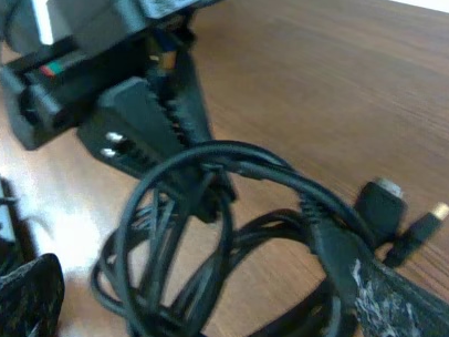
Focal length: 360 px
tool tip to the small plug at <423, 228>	9.8 cm.
